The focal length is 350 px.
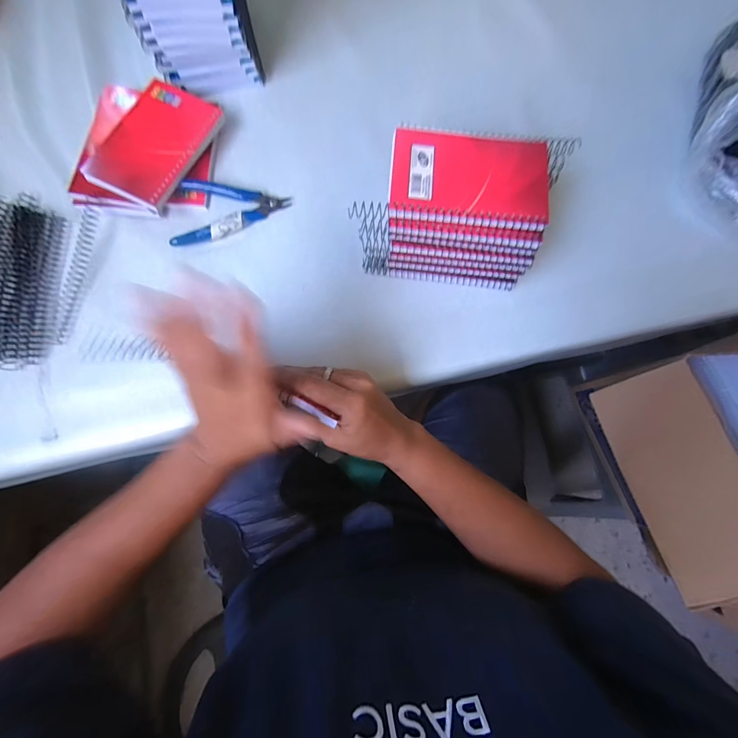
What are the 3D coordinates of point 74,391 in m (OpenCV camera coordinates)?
(-0.279, 0.021, 0.331)

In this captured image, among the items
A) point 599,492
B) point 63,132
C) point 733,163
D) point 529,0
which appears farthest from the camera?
point 599,492

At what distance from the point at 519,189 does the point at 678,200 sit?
226 mm

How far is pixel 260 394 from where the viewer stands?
224 mm

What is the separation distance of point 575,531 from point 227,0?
1421 mm

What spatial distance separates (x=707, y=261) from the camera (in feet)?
1.195

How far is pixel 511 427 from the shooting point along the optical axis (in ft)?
1.721

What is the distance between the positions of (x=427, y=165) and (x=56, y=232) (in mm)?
371

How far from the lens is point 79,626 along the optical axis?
0.217 meters

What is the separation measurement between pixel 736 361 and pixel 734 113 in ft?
1.150

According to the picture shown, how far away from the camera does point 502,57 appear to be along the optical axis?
0.419m

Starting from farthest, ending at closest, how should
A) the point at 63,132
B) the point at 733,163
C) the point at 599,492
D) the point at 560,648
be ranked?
the point at 599,492
the point at 63,132
the point at 733,163
the point at 560,648

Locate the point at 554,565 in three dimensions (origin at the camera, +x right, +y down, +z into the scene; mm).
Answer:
(154, 163, 289)

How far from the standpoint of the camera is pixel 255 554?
41.8 cm

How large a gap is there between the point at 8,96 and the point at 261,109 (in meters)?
0.283

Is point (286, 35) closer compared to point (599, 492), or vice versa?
point (286, 35)

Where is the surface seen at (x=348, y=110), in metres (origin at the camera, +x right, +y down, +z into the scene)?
(-0.023, -0.294, 0.398)

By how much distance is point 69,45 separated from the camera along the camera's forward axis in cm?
40.5

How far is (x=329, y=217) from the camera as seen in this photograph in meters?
0.372

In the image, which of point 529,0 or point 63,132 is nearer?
point 63,132

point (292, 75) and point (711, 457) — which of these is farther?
point (711, 457)

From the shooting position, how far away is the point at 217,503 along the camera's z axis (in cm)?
47.4
